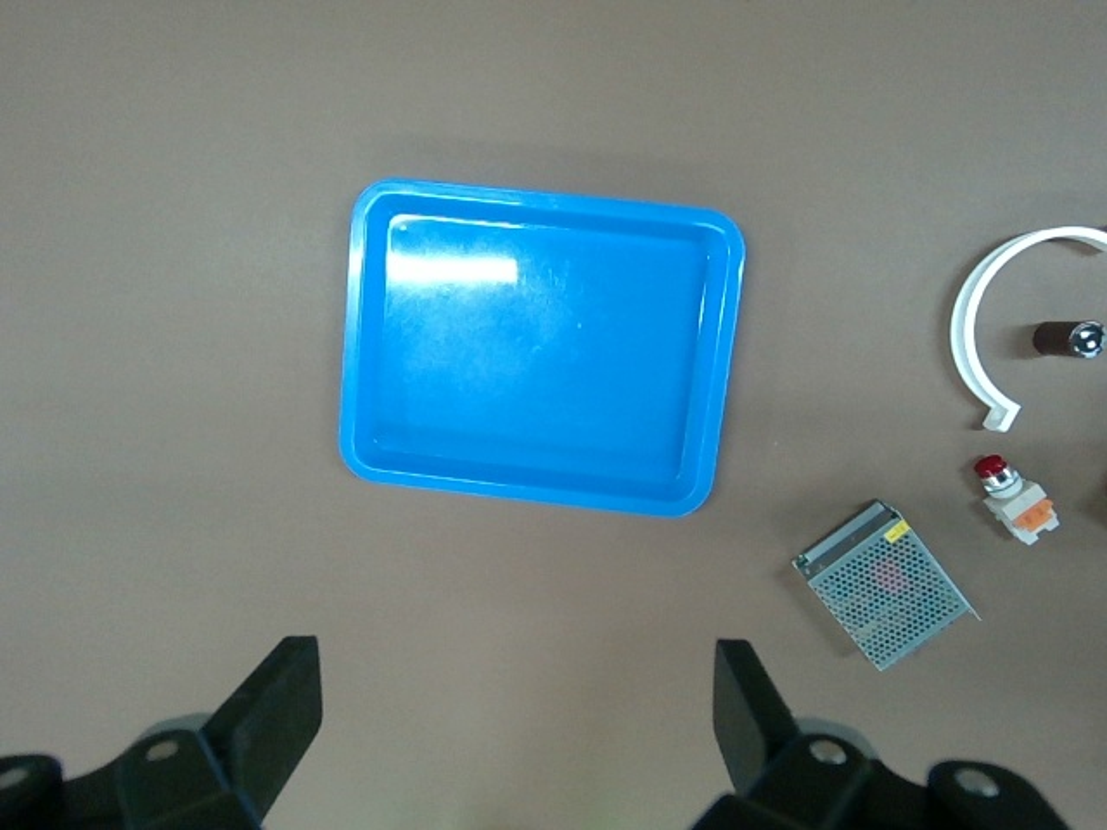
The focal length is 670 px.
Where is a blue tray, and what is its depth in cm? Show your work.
Pixel: (540, 338)
Edge pixels: (346, 326), (729, 367)
Apparent span = √((729 - 346)² + (367 - 326)²) = 385 px
True span ≈ 33.3 cm
Depth = focal length · true span / apparent span = 670 · 33.3 / 385 = 58.0 cm
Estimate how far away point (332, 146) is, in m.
0.586
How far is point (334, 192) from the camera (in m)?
0.592
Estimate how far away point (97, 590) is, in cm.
65.9
